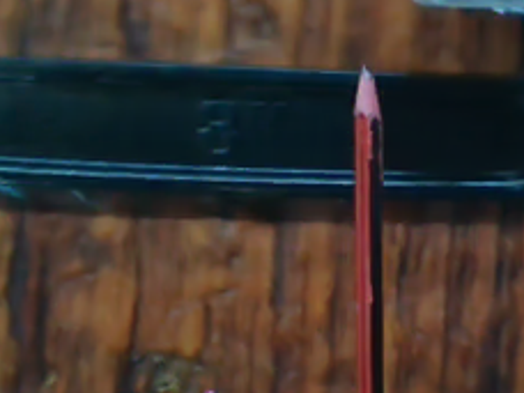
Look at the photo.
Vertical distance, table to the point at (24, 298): 0.000 m
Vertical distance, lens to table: 0.381 m
